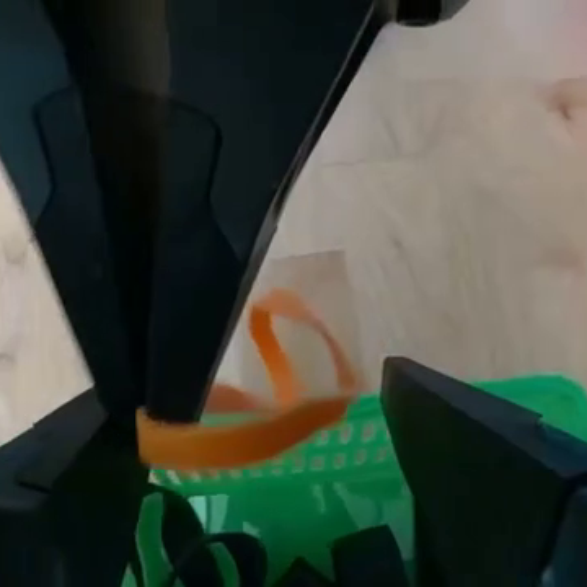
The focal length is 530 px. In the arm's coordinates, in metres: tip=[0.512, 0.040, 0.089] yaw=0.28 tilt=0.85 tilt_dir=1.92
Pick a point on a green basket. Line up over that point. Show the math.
Green basket: at (326, 491)
Where the gripper would land: (270, 390)
Error right in the image ~ 0.016 m
Error up in the image ~ -0.009 m
Image right, in the arm's axes = (cos(yaw), sin(yaw)) = (cos(0.28), sin(0.28)) = (0.961, 0.276)
Image up, in the arm's axes = (-sin(yaw), cos(yaw)) = (-0.276, 0.961)
Move = error right * image right + error up * image up = 0.016 * (0.961, 0.276) + (-0.009) * (-0.276, 0.961) = (0.018, -0.004) m
Goal = tip + move = (0.512, 0.040) + (0.018, -0.004) = (0.530, 0.036) m
Length of the move = sqrt(0.018**2 + (-0.004)**2) = 0.018 m
Lined up to begin with (within 0.02 m)? 0.018 < 0.02, so yes
